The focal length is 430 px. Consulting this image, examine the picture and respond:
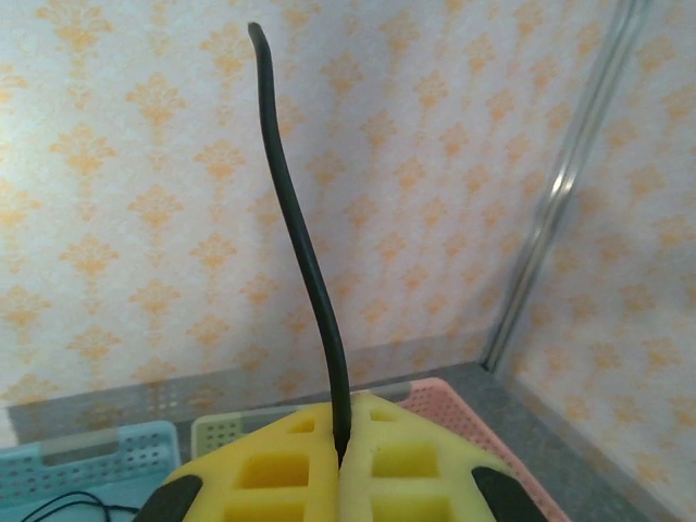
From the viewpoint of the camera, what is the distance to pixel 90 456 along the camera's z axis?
516 millimetres

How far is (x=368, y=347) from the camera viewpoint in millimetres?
789

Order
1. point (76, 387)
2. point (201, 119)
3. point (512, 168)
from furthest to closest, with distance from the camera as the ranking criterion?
point (512, 168)
point (76, 387)
point (201, 119)

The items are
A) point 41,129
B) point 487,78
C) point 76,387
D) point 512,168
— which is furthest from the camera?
point 512,168

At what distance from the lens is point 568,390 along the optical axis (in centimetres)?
83.3

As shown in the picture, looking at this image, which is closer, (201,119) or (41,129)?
(41,129)

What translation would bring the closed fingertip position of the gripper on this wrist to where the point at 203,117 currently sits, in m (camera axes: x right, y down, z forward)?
(-0.159, -0.199, 0.392)

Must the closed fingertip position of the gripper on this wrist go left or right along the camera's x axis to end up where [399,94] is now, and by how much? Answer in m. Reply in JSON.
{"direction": "right", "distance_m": 0.077}

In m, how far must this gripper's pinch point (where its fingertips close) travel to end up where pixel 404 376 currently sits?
0.808

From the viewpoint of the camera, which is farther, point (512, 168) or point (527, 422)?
point (527, 422)

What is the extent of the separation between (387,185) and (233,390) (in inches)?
15.97

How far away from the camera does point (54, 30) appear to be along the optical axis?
392mm

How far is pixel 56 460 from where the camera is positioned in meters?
0.498

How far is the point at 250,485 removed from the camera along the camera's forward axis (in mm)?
65

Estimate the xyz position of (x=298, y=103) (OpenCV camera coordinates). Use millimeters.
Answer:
(-55, -196, 528)

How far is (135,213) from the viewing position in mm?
497

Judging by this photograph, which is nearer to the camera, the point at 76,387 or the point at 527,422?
the point at 76,387

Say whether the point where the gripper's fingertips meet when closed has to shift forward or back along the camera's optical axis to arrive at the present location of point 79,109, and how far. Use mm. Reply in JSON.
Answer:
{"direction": "forward", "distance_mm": 334}

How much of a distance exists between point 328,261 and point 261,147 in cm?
20.7

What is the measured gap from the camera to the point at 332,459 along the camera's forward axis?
0.066 meters

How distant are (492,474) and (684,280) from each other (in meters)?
0.784

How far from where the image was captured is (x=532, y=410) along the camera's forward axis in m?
0.837

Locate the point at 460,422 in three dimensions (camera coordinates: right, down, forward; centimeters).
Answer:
(19.2, 26.1, 69.4)

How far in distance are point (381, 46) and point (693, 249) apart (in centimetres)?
55.9

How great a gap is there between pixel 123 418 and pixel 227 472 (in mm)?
655

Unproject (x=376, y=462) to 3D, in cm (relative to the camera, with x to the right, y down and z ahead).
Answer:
(0.5, 3.1, 6.7)

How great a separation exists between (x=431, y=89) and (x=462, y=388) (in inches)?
22.61
